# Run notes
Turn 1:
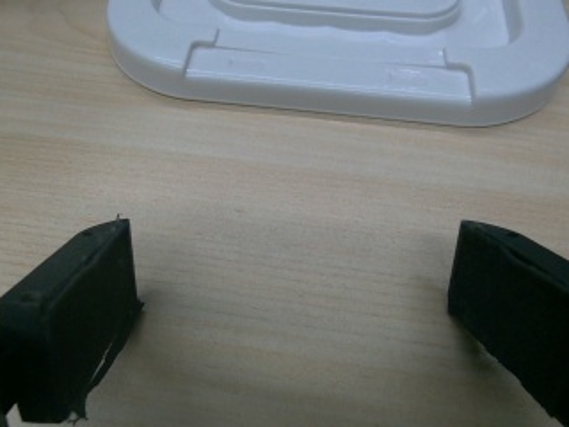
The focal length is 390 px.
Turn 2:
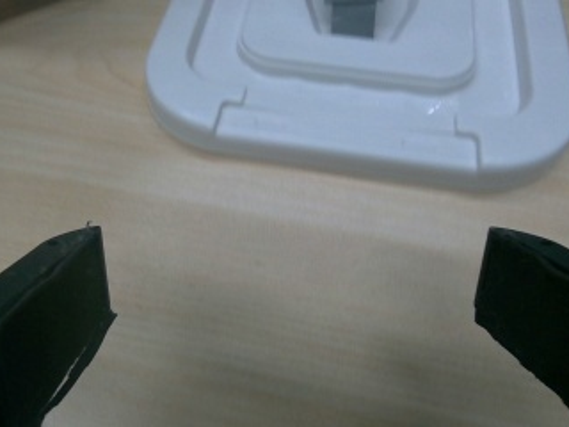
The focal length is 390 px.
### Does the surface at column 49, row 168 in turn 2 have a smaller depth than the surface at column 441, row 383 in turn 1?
no

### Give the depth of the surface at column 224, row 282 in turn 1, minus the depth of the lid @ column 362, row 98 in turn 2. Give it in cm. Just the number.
-5.4

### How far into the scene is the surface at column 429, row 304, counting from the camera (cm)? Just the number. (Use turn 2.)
12.3

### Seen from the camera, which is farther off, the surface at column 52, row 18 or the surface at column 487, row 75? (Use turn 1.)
surface at column 52, row 18

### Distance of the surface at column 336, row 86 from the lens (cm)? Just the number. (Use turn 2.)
15.8

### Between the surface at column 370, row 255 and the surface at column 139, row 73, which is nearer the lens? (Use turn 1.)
surface at column 370, row 255

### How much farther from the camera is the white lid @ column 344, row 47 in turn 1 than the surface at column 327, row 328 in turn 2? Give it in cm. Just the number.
2.5

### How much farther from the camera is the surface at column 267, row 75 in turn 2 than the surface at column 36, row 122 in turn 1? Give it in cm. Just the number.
3.5

